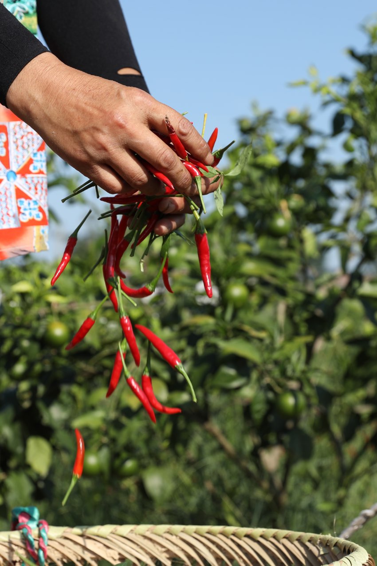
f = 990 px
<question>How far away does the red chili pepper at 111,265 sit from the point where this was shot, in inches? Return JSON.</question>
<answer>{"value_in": 31.3}</answer>
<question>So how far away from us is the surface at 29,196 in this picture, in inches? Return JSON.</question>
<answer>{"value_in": 34.5}</answer>
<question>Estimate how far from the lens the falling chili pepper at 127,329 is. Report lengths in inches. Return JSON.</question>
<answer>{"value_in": 31.7}</answer>
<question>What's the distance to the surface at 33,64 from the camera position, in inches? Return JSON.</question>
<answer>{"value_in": 27.5}</answer>
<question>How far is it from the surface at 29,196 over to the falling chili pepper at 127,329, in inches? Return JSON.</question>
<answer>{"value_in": 6.4}</answer>
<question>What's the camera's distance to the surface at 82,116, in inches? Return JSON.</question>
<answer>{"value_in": 26.4}</answer>
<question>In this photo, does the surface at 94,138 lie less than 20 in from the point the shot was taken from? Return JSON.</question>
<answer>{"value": false}</answer>
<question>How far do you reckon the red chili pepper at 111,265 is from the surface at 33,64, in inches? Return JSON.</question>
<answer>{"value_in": 7.0}</answer>
